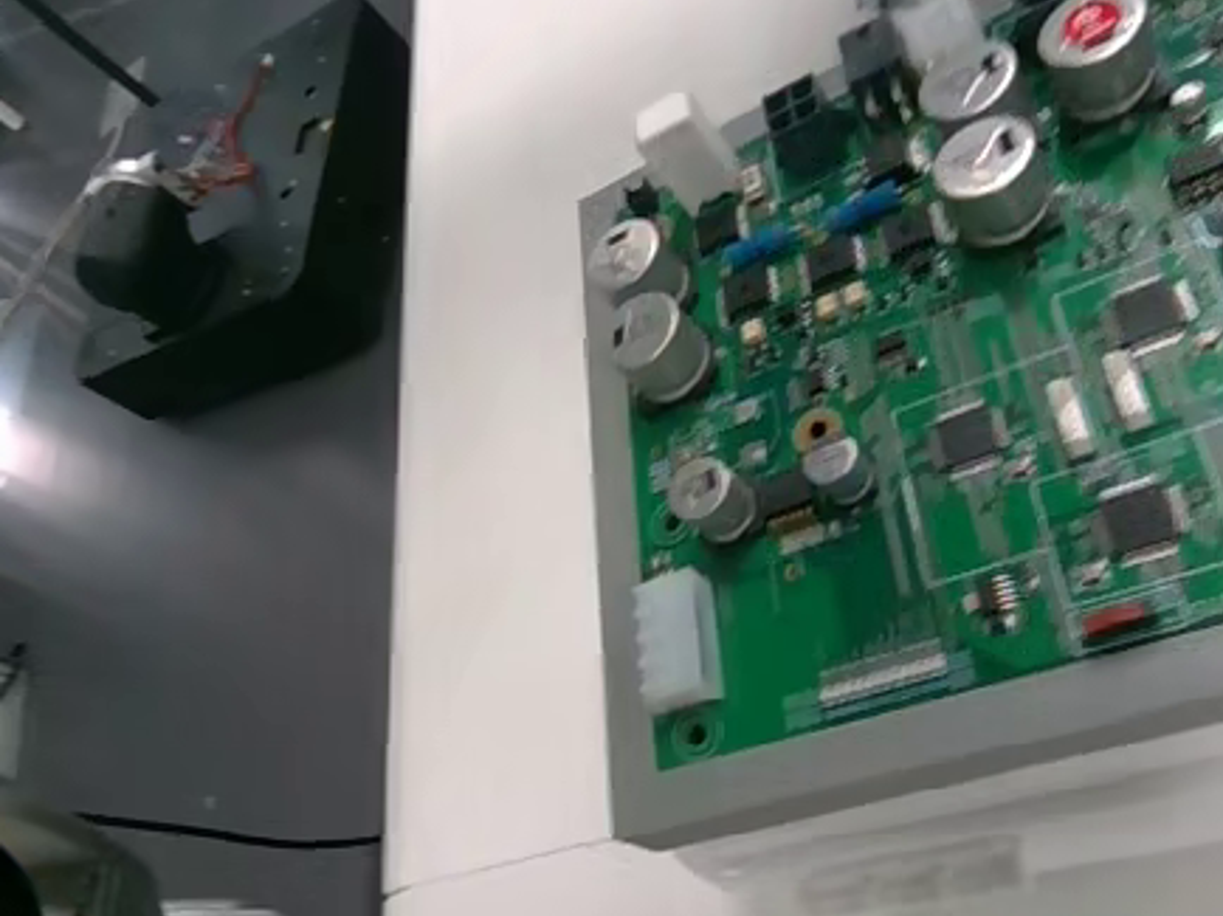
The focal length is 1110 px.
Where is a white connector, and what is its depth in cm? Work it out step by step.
Position in the image: (677, 629)
Edge pixels: (669, 572), (684, 707)
Apparent size = √((684 - 669)² + (707 - 572)²) = 136 px
Real size ≈ 2.5 cm
Distance = focal length × real size / apparent size = 1110 × 2.5 / 136 = 20.4 cm
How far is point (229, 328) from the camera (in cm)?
179.0
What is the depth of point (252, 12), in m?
2.436
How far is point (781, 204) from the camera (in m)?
0.239
